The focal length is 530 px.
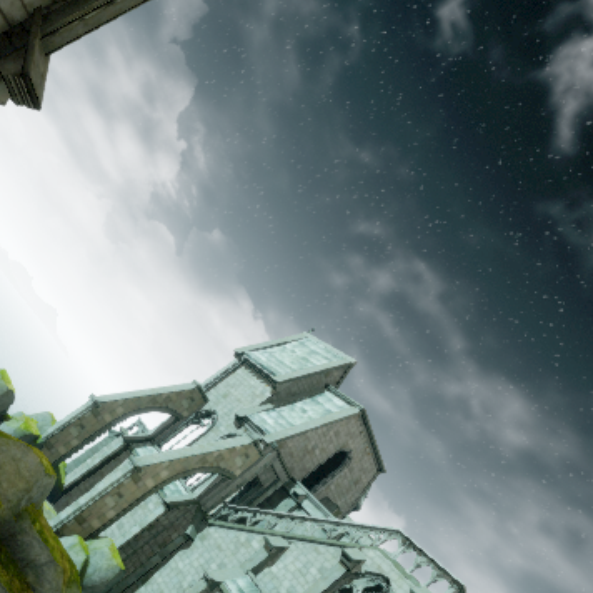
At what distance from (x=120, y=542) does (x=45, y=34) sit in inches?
954

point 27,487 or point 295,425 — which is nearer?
point 27,487

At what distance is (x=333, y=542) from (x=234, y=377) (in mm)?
14173

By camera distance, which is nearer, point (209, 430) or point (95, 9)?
point (95, 9)

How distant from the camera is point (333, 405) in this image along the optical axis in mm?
33934

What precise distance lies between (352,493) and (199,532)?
12418mm

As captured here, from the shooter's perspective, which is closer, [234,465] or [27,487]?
[27,487]

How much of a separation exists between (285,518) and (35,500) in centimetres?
1315

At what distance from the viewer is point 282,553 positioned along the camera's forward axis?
25.0 meters

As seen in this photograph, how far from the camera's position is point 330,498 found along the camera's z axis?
1363 inches

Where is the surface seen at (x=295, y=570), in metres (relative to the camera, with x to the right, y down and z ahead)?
(-0.10, 12.96, 24.13)

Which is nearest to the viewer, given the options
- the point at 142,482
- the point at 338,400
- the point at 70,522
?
the point at 70,522

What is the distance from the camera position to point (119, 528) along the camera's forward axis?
88.3 ft

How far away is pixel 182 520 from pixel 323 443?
988 centimetres

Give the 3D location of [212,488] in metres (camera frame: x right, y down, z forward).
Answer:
(-4.71, 10.75, 28.18)

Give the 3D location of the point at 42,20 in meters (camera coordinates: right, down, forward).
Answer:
(-4.94, -5.26, 10.21)

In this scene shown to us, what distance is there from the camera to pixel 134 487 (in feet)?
81.5

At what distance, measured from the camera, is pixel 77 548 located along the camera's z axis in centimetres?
2210

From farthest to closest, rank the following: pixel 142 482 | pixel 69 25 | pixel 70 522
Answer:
pixel 142 482 → pixel 70 522 → pixel 69 25

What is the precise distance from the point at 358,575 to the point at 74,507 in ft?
44.6

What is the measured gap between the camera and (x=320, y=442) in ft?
106

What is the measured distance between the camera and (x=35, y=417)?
2930 centimetres

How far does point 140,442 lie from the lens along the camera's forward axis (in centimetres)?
3234
